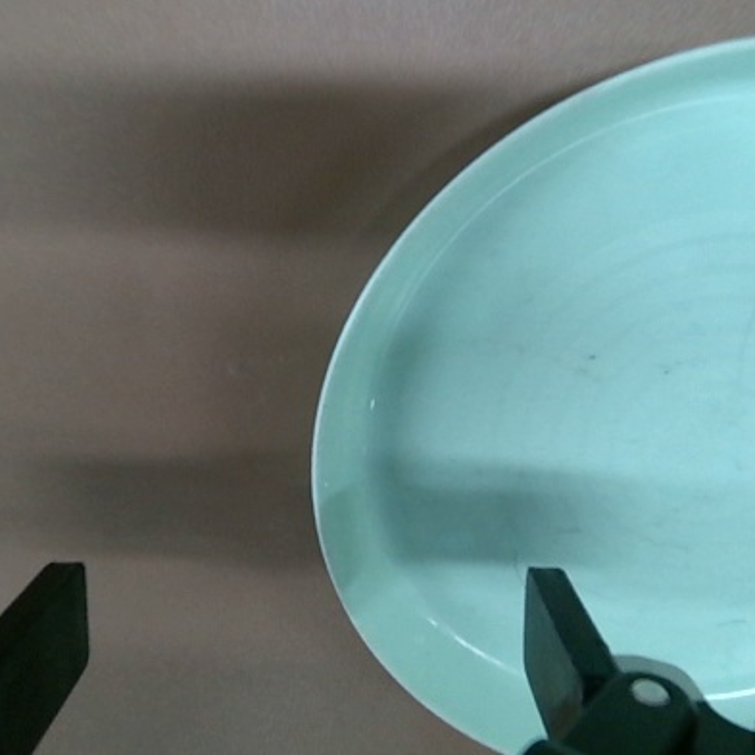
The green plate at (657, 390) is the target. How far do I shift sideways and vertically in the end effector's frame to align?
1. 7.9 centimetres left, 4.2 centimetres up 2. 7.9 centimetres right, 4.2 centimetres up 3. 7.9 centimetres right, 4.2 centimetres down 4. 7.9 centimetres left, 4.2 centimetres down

2

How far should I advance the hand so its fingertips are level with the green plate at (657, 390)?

0.8 centimetres.

